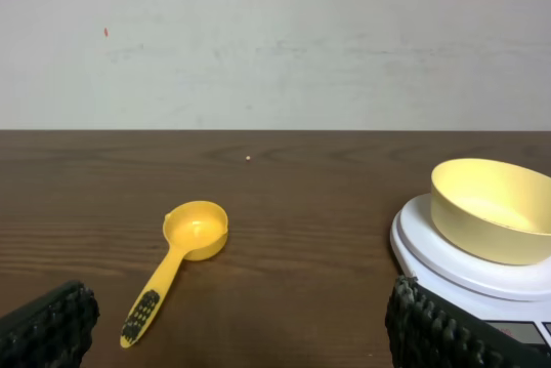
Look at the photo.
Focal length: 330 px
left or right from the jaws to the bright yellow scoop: left
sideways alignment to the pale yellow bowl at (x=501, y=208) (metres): right: 0.257
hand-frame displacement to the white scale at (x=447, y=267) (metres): right: 0.172, down: 0.113, forward: 0.149
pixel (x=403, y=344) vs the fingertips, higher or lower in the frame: lower
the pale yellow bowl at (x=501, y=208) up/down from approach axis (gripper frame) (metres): down: 0.095
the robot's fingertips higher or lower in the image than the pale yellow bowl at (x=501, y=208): lower
